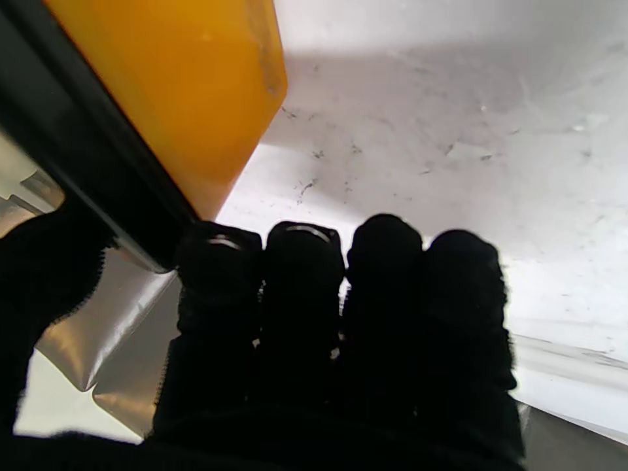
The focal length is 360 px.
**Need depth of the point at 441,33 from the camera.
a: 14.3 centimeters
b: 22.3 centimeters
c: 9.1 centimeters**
c

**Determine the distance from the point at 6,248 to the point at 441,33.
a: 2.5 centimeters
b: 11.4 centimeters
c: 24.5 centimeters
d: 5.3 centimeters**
b

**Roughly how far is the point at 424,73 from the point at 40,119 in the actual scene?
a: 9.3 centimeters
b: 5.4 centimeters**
a

